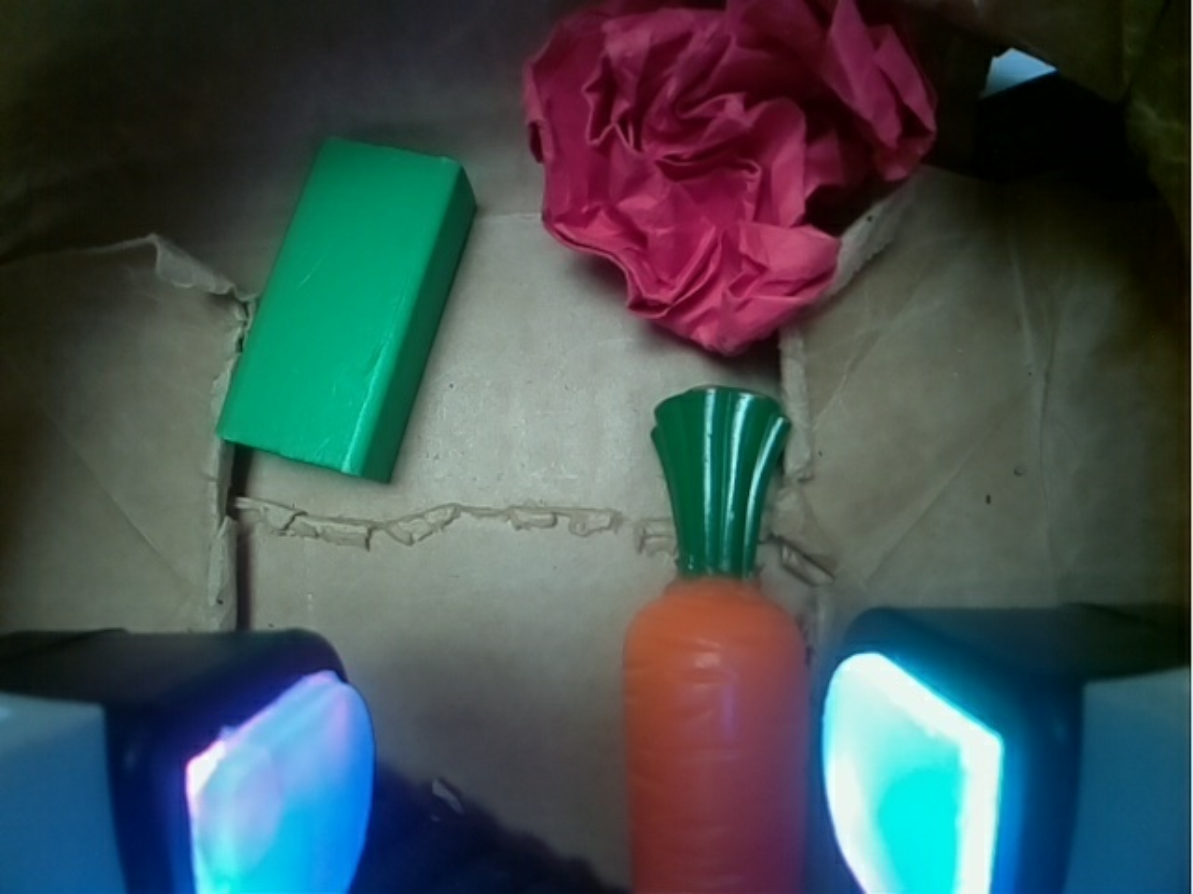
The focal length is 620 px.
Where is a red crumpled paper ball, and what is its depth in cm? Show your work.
Position in the image: (735, 151)
Edges: (545, 176), (908, 176)
Apparent span = 908 - 545 = 363 px
Real span: about 5.7 cm
Distance = focal length * real span / apparent span = 620 * 5.7 / 363 = 9.7 cm
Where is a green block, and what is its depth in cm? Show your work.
Position in the image: (351, 308)
Edges: (300, 461), (401, 149)
Apparent span = sqrt((401 - 300)^2 + (461 - 149)^2) = 328 px
Real span: about 6.0 cm
Distance = focal length * real span / apparent span = 620 * 6.0 / 328 = 11.3 cm
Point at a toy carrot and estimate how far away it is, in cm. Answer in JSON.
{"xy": [713, 719], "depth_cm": 8.5}
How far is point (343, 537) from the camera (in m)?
0.116
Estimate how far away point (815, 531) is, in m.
0.109
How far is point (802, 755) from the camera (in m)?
0.089
